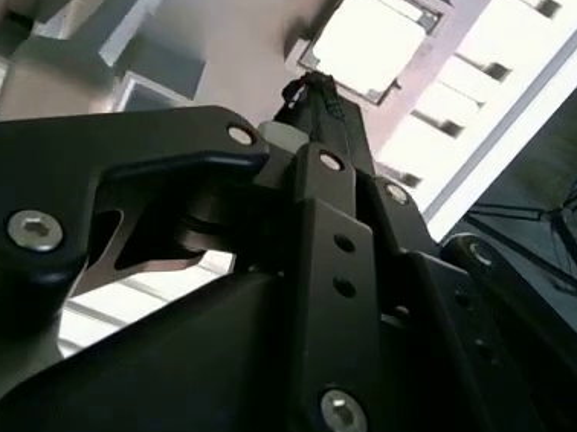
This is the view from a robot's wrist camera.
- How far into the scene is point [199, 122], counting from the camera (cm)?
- Depth: 11.3 cm.
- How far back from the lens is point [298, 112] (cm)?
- Approximately 15.9 cm.
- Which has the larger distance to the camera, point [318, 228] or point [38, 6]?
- Point [38, 6] is more distant.
